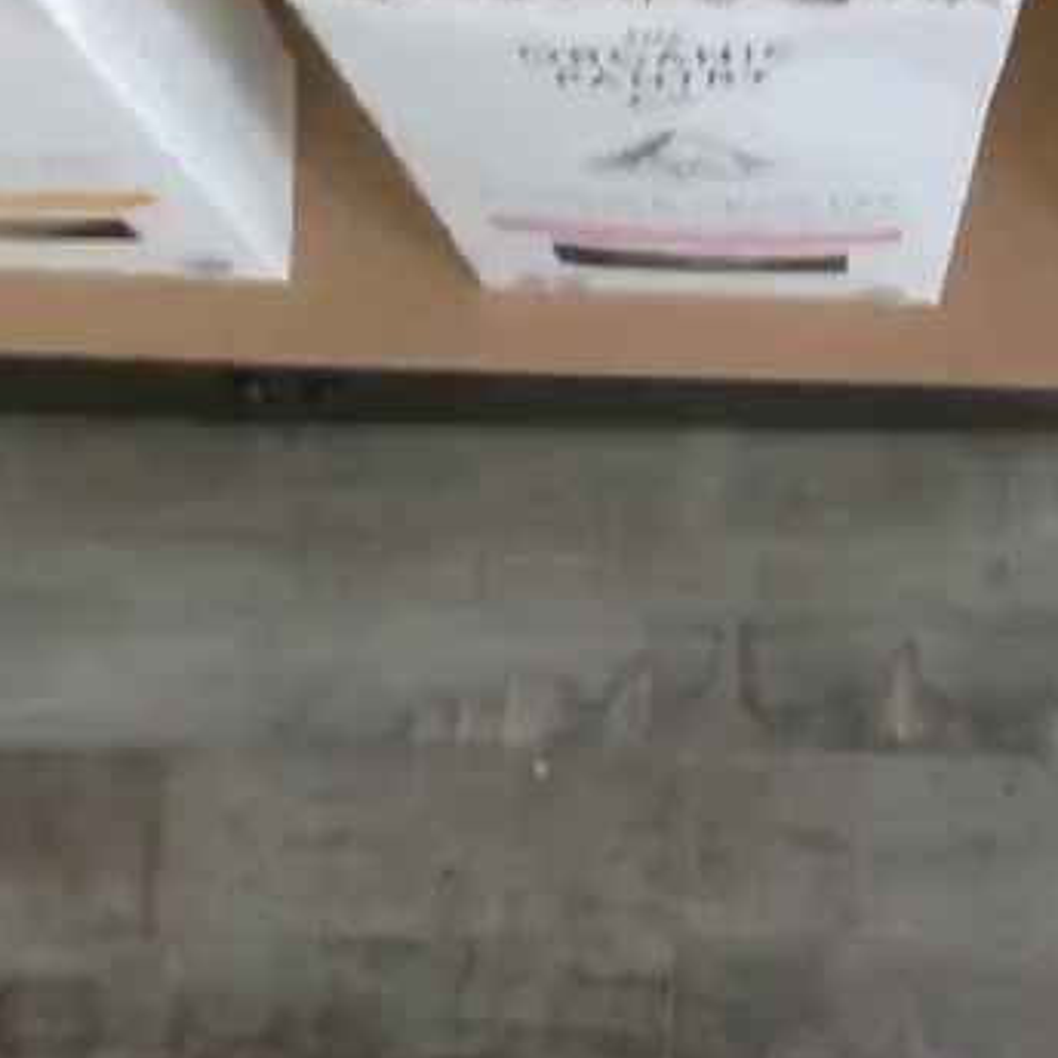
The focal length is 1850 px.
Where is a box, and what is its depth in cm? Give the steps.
Position in the image: (668, 50)
Edges: (333, 56), (1004, 56)
Apparent size = 1004 − 333 = 671 px
Actual size ≈ 11.8 cm
Depth = focal length × actual size / apparent size = 1850 × 11.8 / 671 = 32.5 cm
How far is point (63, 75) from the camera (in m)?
0.355
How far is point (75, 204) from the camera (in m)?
0.425
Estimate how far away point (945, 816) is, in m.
0.533
